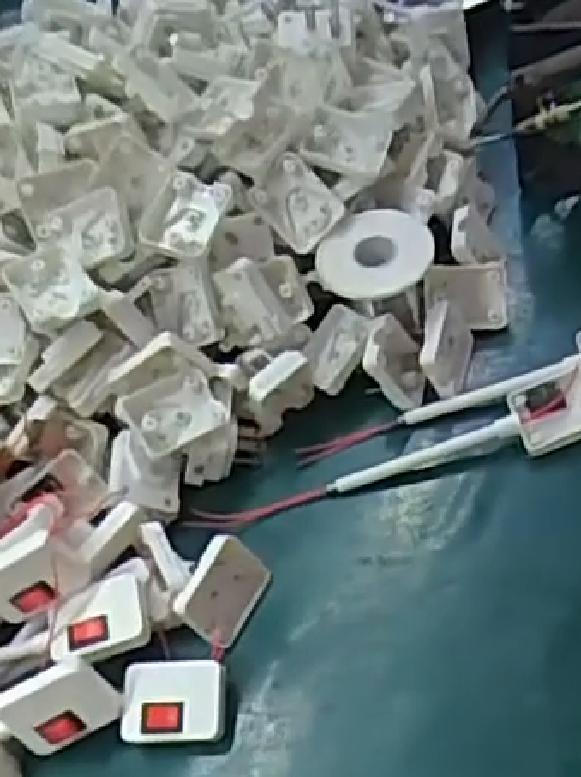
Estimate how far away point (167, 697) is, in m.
0.497
